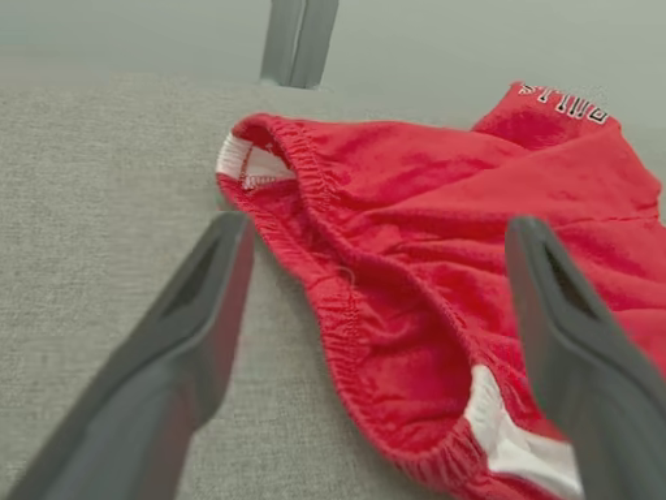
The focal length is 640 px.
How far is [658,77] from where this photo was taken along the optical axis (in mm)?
860

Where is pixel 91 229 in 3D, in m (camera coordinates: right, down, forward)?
(-0.103, -0.009, 0.276)

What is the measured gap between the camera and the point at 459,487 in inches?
7.98

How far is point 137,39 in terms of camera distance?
69.3cm

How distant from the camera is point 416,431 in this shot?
0.220 meters

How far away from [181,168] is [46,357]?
0.129 meters

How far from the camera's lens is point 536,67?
81.1 cm

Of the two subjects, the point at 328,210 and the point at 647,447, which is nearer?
the point at 647,447

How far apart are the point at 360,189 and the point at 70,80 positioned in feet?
0.701

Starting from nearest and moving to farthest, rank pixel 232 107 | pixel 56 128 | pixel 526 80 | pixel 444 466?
pixel 444 466, pixel 56 128, pixel 232 107, pixel 526 80

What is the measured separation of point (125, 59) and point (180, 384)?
70.0 cm

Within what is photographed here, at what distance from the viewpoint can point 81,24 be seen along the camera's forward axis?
0.671 meters

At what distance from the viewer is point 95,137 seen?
1.097 feet

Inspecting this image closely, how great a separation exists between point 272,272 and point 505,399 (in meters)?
0.110

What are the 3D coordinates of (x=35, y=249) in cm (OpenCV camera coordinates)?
(-11.9, -0.1, 26.1)

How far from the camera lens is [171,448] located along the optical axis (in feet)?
0.244

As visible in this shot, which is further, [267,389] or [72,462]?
[267,389]

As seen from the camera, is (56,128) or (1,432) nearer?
(1,432)

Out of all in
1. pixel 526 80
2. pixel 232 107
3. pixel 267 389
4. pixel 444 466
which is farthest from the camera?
pixel 526 80

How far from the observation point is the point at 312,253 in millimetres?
272

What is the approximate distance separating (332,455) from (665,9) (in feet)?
2.691

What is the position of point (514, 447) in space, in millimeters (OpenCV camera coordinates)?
(60, 65, 212)

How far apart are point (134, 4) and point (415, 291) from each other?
560 millimetres
